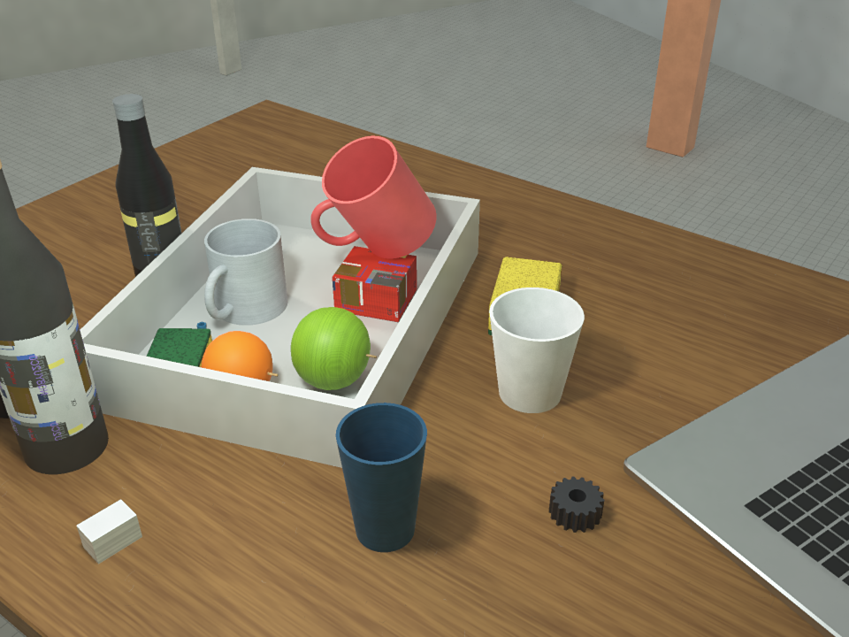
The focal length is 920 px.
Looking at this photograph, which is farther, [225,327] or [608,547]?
[225,327]

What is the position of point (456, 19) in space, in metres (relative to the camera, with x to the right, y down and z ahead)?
(0.151, -1.402, 4.288)

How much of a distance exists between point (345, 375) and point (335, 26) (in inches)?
142.18

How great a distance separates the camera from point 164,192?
988 mm

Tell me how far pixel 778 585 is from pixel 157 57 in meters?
3.701

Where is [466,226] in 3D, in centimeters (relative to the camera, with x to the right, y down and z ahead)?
(4.8, -10.6, 105.0)

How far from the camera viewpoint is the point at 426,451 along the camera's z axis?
0.849 m

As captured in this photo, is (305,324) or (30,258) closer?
(30,258)

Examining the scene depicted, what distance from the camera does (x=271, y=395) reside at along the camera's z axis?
0.808m

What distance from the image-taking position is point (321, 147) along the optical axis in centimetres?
139.4

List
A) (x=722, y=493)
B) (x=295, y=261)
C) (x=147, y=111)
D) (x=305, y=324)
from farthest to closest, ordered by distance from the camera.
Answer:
(x=147, y=111) > (x=295, y=261) > (x=305, y=324) > (x=722, y=493)

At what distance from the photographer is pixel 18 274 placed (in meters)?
0.719

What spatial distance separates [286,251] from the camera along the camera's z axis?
1137 millimetres

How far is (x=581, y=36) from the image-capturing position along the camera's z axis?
4.077 meters

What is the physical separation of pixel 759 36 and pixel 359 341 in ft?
10.471

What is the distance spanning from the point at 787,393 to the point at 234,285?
575 millimetres

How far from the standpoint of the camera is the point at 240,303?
99.3 cm
